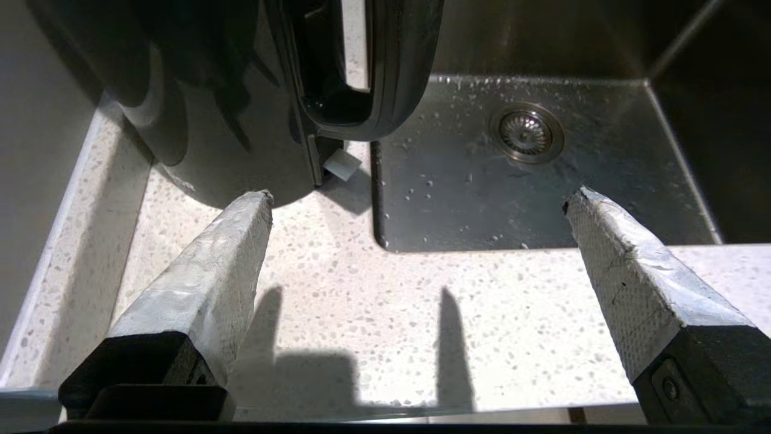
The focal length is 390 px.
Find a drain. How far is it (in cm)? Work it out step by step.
Position in the image: (526, 128)
Edges: (509, 105), (547, 160)
Size in the image = √((547 - 509)² + (160 - 105)²) = 67 px
Real size ≈ 10.6 cm
Distance from the camera = focal length × real size / size in the image = 390 × 10.6 / 67 = 61.7 cm
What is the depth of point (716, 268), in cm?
27.1
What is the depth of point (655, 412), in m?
0.083
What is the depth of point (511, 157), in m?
0.574
